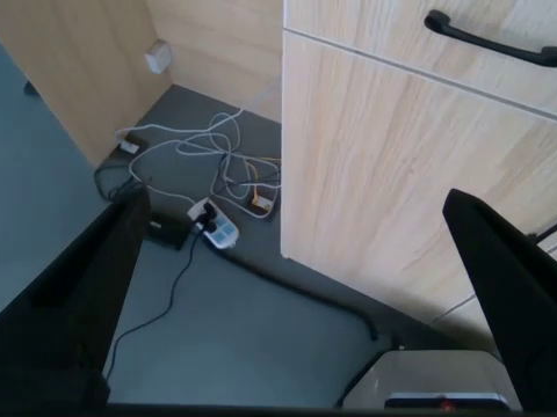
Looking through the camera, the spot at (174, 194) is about 113.5 cm away.
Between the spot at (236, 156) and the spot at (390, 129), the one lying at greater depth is the spot at (236, 156).
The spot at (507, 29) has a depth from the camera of 34.8 cm.
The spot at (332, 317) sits 99.2 cm from the camera.
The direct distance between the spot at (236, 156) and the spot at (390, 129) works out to 74.3 cm.
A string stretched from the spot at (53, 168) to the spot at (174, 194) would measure 39.8 cm.
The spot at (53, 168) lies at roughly 118.3 cm from the camera.
